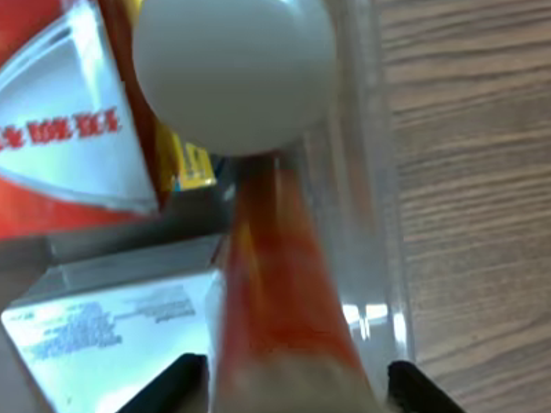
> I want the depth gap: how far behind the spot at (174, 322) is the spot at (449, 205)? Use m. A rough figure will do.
0.04 m.
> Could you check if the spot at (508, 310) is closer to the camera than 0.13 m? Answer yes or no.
No.
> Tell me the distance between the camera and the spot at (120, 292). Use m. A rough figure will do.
0.15 m.
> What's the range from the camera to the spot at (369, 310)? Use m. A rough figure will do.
0.21 m.
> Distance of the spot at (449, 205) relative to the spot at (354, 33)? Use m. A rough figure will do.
0.08 m.
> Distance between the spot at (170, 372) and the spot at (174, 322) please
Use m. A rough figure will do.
0.08 m.
